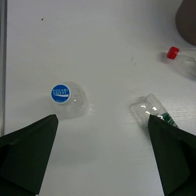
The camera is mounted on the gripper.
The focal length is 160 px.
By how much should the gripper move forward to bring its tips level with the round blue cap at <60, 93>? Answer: Roughly 0.059 meters.
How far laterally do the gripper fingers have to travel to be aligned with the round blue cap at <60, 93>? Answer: About 0.055 meters left, I think.
